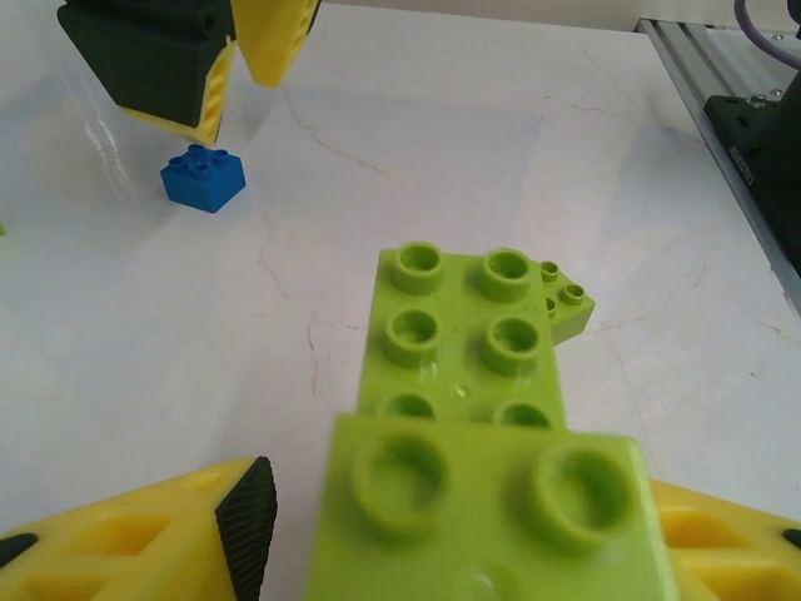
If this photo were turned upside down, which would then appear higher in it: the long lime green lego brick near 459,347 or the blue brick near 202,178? the long lime green lego brick
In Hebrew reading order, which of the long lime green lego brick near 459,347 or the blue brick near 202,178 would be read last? the blue brick
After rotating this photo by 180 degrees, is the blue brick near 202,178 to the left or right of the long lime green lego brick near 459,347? right
